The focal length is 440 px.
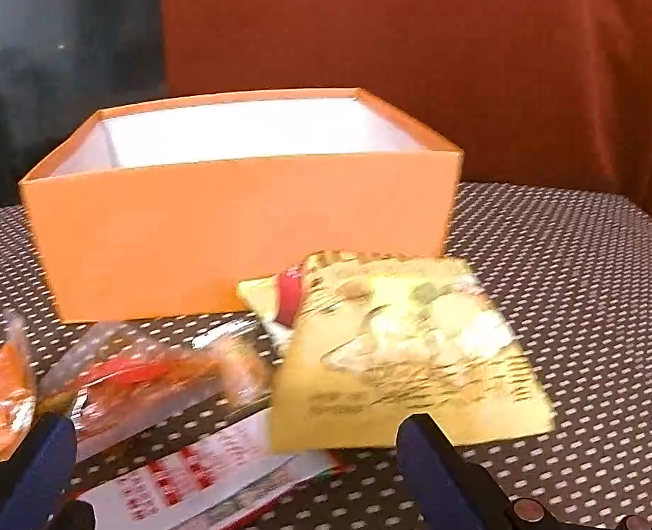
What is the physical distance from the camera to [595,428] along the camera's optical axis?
22.3 cm

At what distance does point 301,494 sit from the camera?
18.6cm

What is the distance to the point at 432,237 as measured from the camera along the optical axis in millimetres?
295

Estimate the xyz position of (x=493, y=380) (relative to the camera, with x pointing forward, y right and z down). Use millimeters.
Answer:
(185, 78, 50)

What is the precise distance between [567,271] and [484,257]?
0.090 meters

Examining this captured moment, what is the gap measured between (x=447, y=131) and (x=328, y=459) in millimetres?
417

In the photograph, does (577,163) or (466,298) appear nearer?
(466,298)

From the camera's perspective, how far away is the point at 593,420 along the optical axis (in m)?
0.228

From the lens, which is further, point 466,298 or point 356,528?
point 466,298

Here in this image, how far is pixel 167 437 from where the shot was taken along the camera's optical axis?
20.6 cm

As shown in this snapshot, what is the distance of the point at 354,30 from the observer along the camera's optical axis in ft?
1.367

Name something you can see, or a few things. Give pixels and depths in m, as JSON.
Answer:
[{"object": "shiny yellow chip bag", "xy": [408, 372], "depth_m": 0.179}, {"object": "open orange cardboard box", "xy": [238, 224], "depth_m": 0.257}]

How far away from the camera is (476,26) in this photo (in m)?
0.424

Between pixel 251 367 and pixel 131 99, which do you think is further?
pixel 131 99

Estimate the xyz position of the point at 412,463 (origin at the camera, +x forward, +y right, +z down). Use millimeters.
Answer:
(100, 23, 48)

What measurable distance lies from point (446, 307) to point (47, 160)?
0.880 ft

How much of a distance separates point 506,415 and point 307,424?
92 mm

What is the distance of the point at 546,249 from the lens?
1.335 ft
